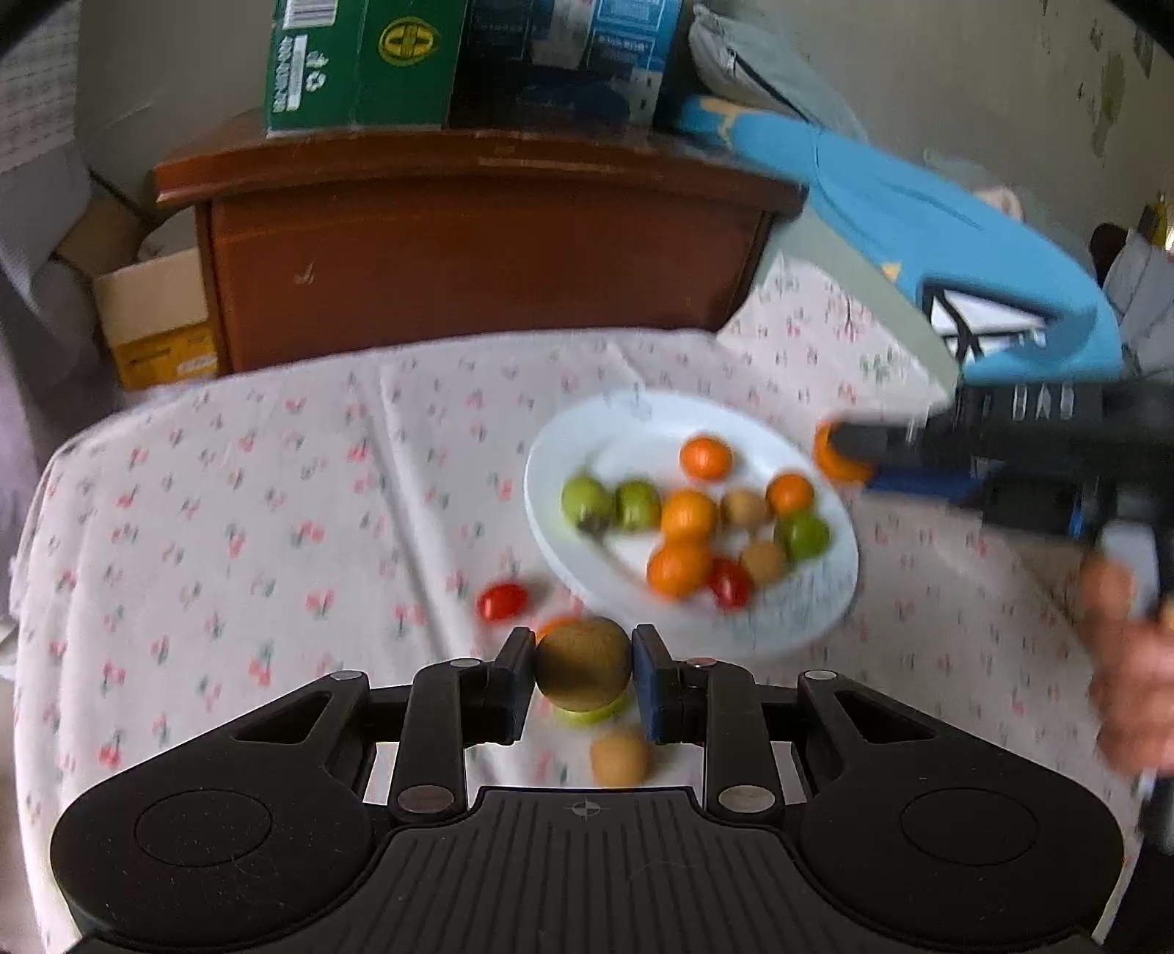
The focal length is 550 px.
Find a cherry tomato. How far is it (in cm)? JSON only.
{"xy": [503, 601], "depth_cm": 24.1}
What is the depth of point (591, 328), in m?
0.443
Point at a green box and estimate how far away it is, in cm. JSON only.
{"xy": [332, 71], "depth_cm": 20.9}
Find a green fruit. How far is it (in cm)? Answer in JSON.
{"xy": [588, 505], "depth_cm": 26.7}
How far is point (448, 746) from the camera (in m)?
0.073
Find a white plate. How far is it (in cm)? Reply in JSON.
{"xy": [617, 435], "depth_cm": 34.7}
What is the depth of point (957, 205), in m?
0.278
